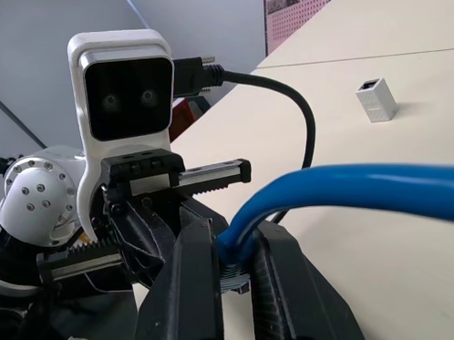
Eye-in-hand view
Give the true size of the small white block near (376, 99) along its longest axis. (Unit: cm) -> 3.8 cm
